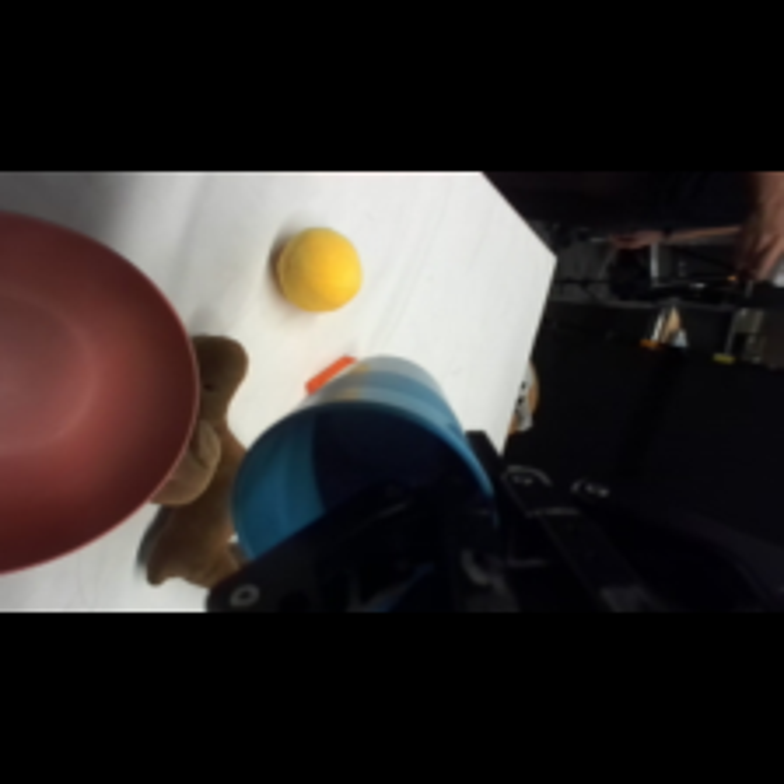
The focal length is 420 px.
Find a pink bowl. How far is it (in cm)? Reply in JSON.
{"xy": [99, 386], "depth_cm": 26.7}
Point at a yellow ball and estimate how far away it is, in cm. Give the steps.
Location: (320, 271)
Endpoints: (278, 269), (358, 269)
Apparent size = 358 − 278 = 80 px
Real size ≈ 6.2 cm
Depth = focal length × real size / apparent size = 420 × 6.2 / 80 = 32.5 cm
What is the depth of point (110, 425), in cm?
26.9
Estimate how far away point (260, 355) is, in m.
0.36
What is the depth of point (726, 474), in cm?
115.6
